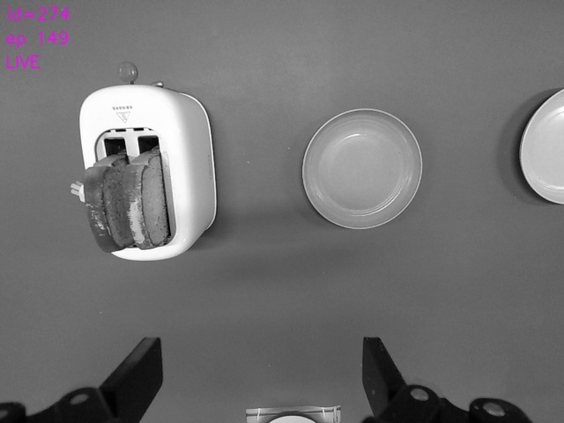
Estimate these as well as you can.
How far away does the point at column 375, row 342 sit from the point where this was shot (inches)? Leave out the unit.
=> 5.7
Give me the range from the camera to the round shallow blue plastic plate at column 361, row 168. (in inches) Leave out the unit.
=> 22.7
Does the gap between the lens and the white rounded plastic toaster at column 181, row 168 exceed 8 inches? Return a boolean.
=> true
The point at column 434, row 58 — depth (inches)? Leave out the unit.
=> 21.3
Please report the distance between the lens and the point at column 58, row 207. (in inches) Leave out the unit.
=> 23.3
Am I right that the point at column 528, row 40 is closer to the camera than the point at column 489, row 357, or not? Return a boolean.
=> true
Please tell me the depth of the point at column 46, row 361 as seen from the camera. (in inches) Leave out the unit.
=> 26.2
